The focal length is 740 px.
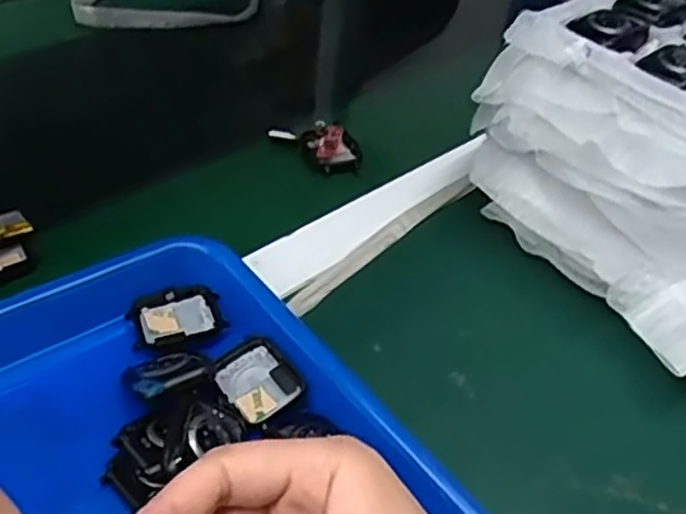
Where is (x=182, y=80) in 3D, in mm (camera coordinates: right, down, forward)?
(-234, -257, 1077)

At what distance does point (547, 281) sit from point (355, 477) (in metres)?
0.258

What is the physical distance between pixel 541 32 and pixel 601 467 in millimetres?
240

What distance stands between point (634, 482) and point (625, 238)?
5.51 inches

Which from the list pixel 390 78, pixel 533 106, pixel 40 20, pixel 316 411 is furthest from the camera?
pixel 390 78

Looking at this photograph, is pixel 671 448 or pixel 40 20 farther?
pixel 40 20

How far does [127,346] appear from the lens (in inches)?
14.43

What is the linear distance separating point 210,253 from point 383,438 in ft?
0.456

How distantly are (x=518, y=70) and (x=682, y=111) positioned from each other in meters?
0.095

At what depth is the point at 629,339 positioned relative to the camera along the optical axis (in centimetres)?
41.2

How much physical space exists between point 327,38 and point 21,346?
2.475 feet

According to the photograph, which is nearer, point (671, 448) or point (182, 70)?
point (671, 448)

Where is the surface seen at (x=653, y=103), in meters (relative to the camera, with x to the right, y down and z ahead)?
(0.165, -0.082, 0.401)

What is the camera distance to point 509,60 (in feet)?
1.466

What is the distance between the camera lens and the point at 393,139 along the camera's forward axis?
38.70 inches

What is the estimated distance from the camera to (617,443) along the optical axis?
0.375m

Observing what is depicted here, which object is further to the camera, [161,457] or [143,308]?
[143,308]

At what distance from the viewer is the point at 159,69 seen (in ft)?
3.511

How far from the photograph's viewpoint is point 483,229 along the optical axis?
48.4 centimetres

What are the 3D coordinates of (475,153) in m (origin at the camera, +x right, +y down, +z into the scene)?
(0.085, -0.066, 0.478)

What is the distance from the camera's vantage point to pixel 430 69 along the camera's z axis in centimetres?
101.7

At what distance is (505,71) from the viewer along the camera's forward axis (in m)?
0.449

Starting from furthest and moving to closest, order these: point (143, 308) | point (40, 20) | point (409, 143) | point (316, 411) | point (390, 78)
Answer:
point (390, 78) > point (409, 143) > point (40, 20) > point (143, 308) > point (316, 411)
